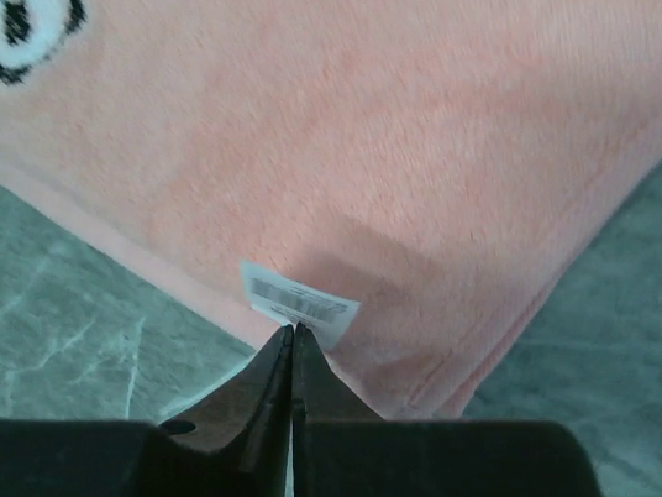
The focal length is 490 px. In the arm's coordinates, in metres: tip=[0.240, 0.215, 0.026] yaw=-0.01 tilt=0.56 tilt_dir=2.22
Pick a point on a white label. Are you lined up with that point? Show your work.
White label: pixel (289, 302)
Spot straight below the gripper: (300, 329)
Gap right in the image ≈ -0.001 m
Gap up in the image ≈ 0.012 m
Image right, in the arm's axes = (cos(yaw), sin(yaw)) = (cos(-0.01), sin(-0.01)) = (1.000, -0.010)
Image up, in the arm's axes = (-sin(yaw), cos(yaw)) = (0.010, 1.000)
Move = gap right × image right + gap up × image up = -0.001 × (1.000, -0.010) + 0.012 × (0.010, 1.000) = (-0.001, 0.012) m
Target = tip + move = (0.240, 0.215) + (-0.001, 0.012) = (0.239, 0.227) m
Length of the move = √((-0.001)² + 0.012²) = 0.012 m
Lined up (within 0.02 m)? 0.012 < 0.02, so yes
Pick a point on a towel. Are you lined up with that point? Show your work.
Towel: pixel (413, 150)
Spot straight below the gripper: (300, 329)
Gap right in the image ≈ 0.030 m
Gap up in the image ≈ 0.057 m
Image right, in the arm's axes = (cos(yaw), sin(yaw)) = (cos(-0.01), sin(-0.01)) = (1.000, -0.010)
Image up, in the arm's axes = (-sin(yaw), cos(yaw)) = (0.010, 1.000)
Move = gap right × image right + gap up × image up = 0.030 × (1.000, -0.010) + 0.057 × (0.010, 1.000) = (0.031, 0.057) m
Target = tip + move = (0.240, 0.215) + (0.031, 0.057) = (0.271, 0.272) m
Length of the move = √(0.031² + 0.057²) = 0.065 m
Lined up (within 0.02 m)? 0.065 ≥ 0.02, so no
